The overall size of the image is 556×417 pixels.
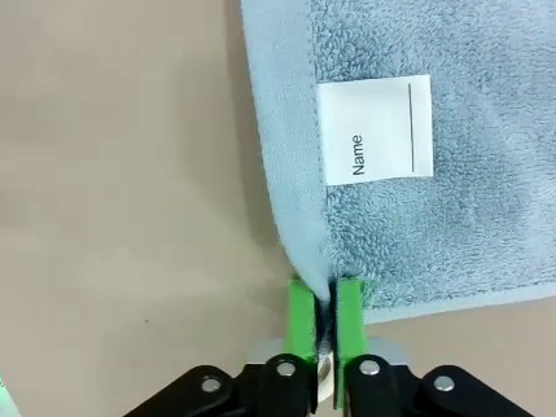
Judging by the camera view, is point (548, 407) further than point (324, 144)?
Yes

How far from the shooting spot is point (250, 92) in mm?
132

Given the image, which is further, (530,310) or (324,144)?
(530,310)

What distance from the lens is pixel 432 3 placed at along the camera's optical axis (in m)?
0.119

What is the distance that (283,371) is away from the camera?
0.103m

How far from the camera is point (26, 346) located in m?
0.172

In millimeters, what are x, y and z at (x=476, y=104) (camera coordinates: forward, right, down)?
(131, 60, -31)

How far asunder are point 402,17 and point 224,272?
9.8 centimetres

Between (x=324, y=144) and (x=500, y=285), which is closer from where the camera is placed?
(x=324, y=144)

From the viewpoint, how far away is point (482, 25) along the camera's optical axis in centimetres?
12.1

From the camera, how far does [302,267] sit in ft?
0.480

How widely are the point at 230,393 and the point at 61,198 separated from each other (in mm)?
88

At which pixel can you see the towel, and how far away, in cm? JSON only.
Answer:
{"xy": [515, 53], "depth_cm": 12.4}

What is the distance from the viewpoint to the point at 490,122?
0.133 m

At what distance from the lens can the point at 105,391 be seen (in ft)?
0.593

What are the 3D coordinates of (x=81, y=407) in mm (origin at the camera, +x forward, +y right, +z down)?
(186, -89, 89)

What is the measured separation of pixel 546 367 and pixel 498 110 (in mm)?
124

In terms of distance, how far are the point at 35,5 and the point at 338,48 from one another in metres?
0.092
